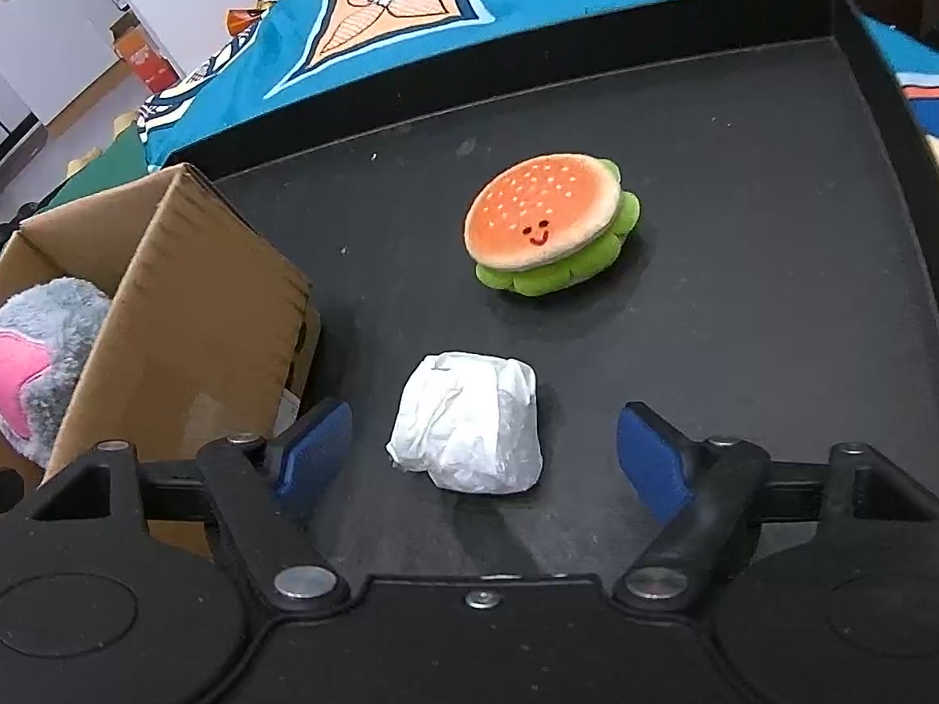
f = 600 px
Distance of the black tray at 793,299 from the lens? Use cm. 17.7 cm
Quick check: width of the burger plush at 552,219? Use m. 0.059 m
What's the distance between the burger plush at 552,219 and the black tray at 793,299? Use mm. 84 mm
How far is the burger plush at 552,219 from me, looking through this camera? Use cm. 19.3 cm
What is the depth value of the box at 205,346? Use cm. 17.6 cm
